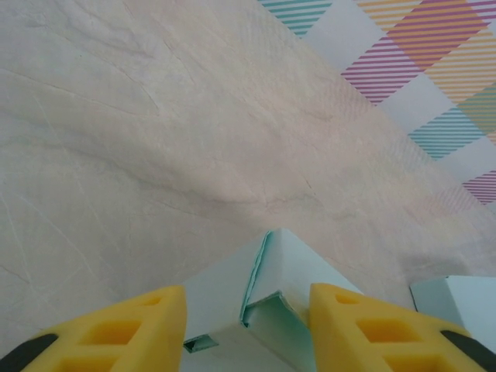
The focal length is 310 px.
**Question:** How far ahead of the fingertips, along the gripper's axis, is the paper box near x=249, y=300, in centimeters? Return JSON.
**Answer:** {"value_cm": 1}

**Question:** gripper axis vs the paper box near x=249, y=300: inside 2 cm? Return JSON.
**Answer:** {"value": true}

